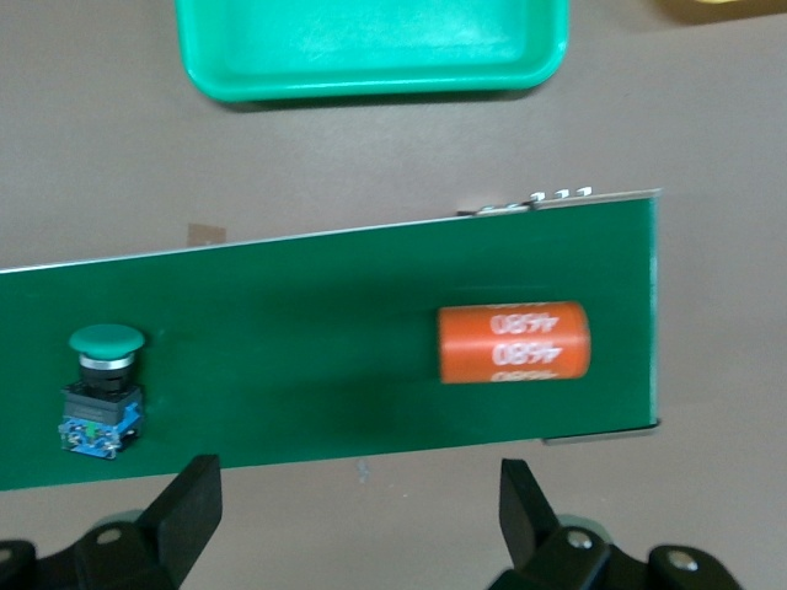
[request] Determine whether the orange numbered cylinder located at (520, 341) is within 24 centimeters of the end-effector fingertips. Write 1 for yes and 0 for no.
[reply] 1
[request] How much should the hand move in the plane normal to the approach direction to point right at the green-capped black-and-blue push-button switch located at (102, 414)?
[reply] left 17.1 centimeters, down 2.8 centimeters
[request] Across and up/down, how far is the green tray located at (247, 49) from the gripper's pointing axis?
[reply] left 9.2 centimeters, up 21.2 centimeters
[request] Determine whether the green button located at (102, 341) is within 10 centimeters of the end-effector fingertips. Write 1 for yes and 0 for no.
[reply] 0
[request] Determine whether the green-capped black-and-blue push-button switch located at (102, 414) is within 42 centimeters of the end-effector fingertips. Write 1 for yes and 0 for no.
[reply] 1
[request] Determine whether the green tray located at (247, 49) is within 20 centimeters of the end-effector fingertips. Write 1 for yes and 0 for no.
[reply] 0
